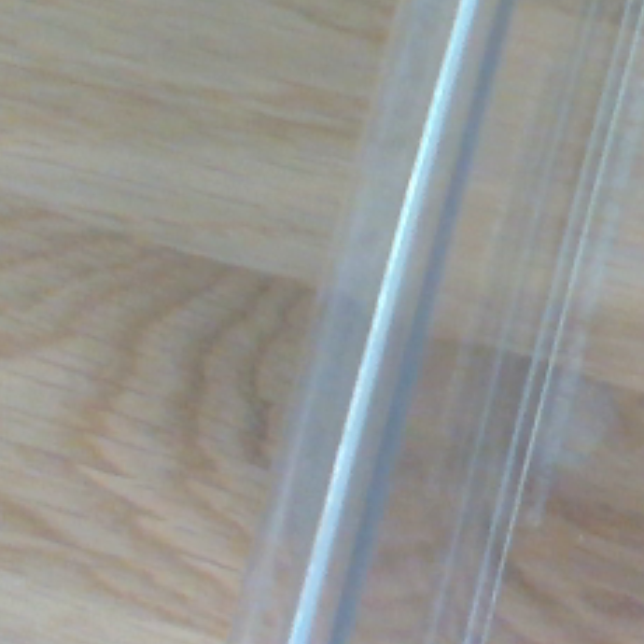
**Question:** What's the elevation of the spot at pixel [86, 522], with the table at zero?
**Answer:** 0.0 centimeters

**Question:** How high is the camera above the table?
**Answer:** 25.1 centimeters

